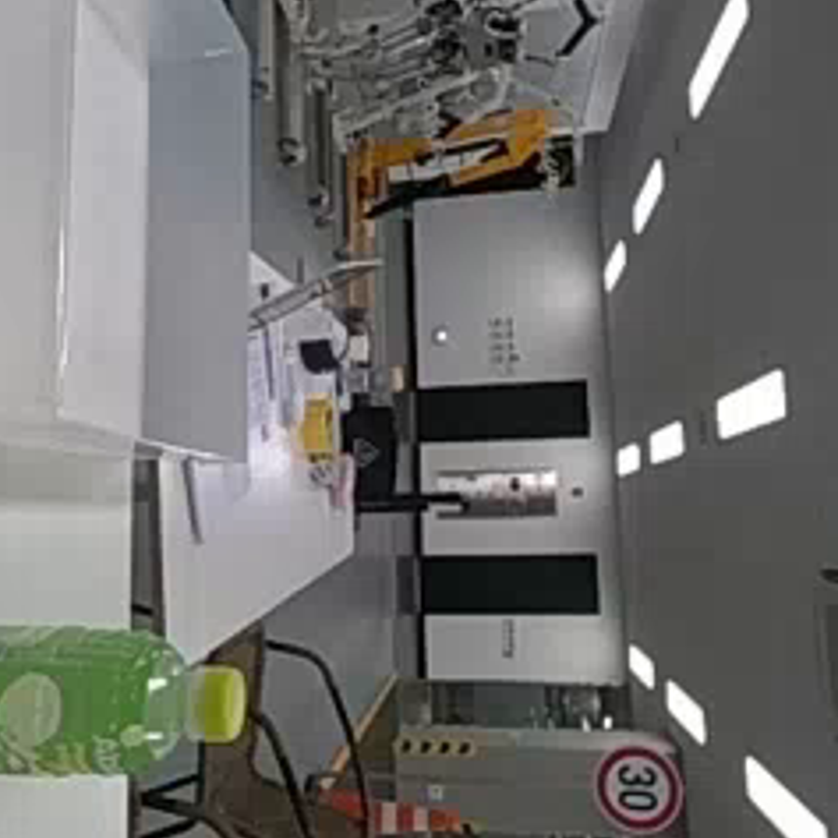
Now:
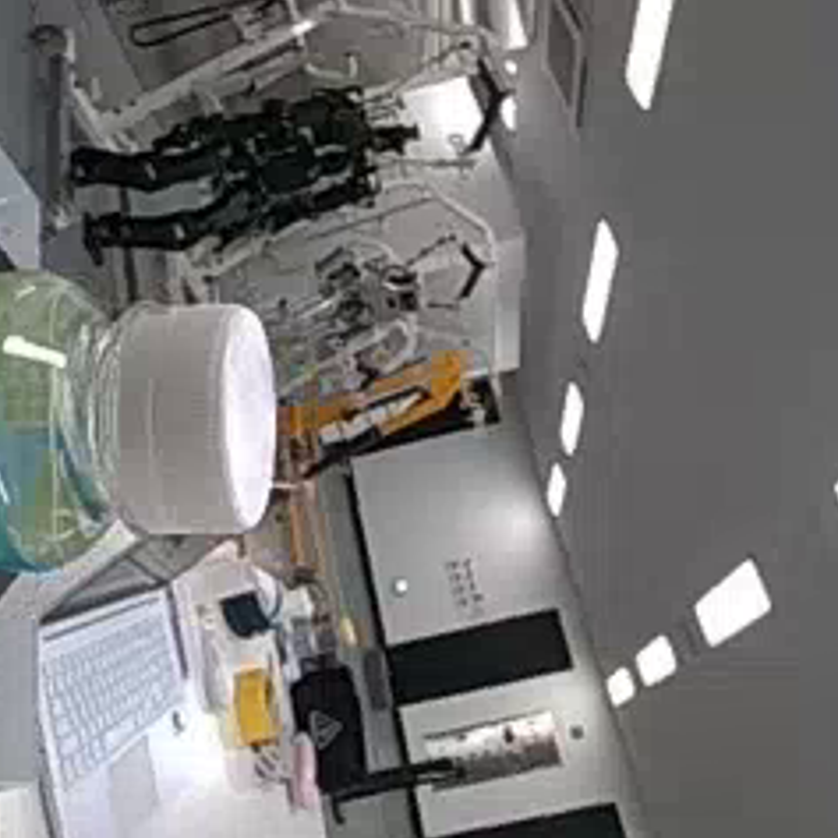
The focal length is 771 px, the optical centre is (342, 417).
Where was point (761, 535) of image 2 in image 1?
[797, 350]
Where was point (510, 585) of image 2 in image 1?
[548, 351]
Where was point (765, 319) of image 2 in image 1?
out of view
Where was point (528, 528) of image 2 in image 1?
[578, 299]
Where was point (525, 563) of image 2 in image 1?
[566, 333]
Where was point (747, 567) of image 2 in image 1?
[775, 375]
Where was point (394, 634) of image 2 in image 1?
[426, 378]
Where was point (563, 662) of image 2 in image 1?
[581, 430]
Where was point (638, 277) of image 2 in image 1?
[761, 54]
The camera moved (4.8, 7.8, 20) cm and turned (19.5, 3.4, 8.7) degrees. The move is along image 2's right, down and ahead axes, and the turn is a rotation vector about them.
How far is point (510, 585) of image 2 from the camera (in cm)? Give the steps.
Match in image 1: (548, 351)
Lens distortion: small
With the camera's turn undone = (548, 351) rotated by (-19.5, -3.4, -8.7) degrees = (511, 588)
Parallax in y = 588 - 585 = 3 px, too small to triangulate
Depth ~ 917.4 cm
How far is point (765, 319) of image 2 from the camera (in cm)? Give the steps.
Match in image 1: out of view, so can't triangulate
Depth ~ 351.0 cm
